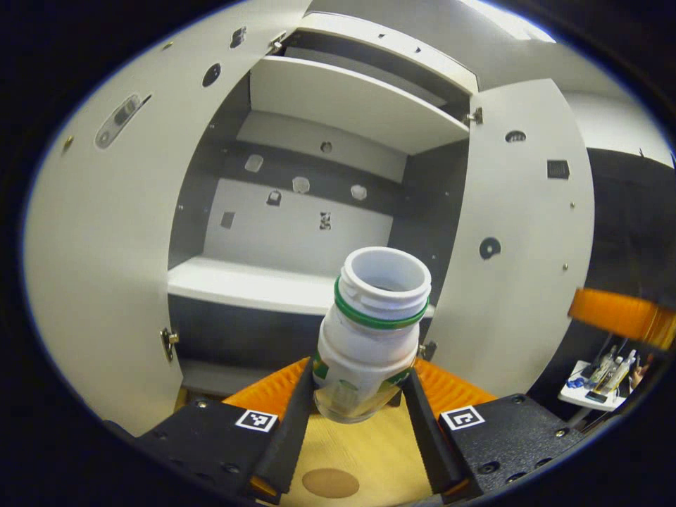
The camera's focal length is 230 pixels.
Input: Now find how far the cabinet at x=332, y=211 is from the point at x=439, y=185. (in centimetres) Just the number.
Output: 28.0
Input: Report the depth value at the cabinet at x=332, y=211. (in centimetres) Just the number.
Output: 57.4
Input: Say how far the point at x=420, y=164 is from the point at x=394, y=240. (in centimetres) Just the number.
Output: 25.8
Input: Is it the point at x=468, y=205 or the point at x=420, y=164 that's closer to the camera?
Output: point at x=468, y=205
Input: Tell me the distance between the point at x=468, y=205 and the point at x=365, y=205. (in centimetres) Just the number.
Output: 28.7
